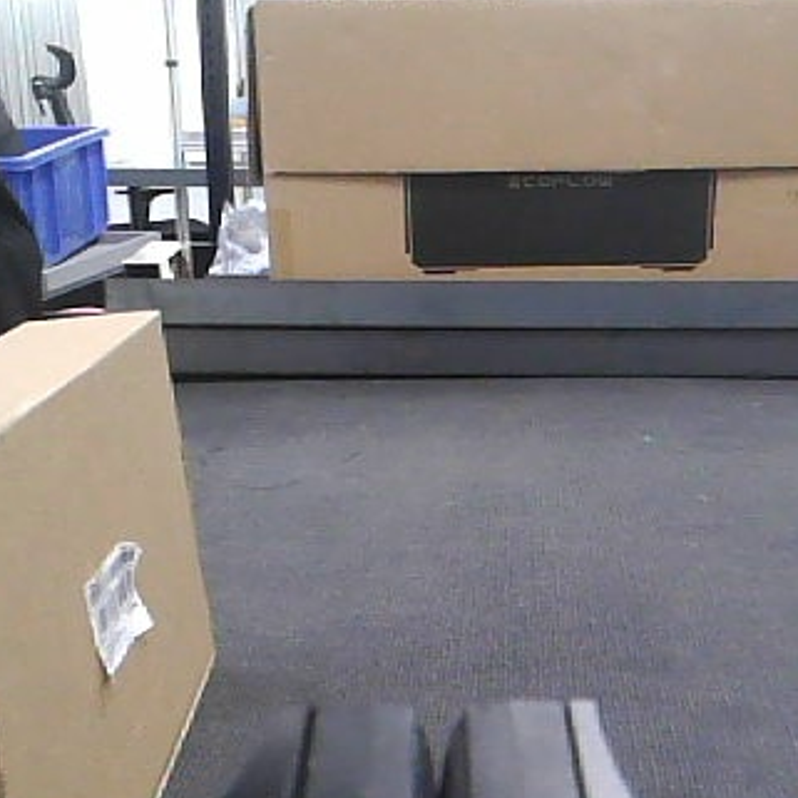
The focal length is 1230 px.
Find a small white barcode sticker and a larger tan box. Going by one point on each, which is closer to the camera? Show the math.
Small white barcode sticker: at (113, 607), depth ≈ 38.3 cm
Larger tan box: at (555, 78), depth ≈ 93.2 cm
Compare the depths: 38.3 < 93.2
Closer to the camera: small white barcode sticker
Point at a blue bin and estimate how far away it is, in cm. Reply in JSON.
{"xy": [45, 175], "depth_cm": 164.5}
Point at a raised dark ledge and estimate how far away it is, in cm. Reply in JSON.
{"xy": [642, 324], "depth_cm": 95.5}
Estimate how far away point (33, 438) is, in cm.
33.1
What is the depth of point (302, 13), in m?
0.928
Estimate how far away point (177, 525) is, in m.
0.474
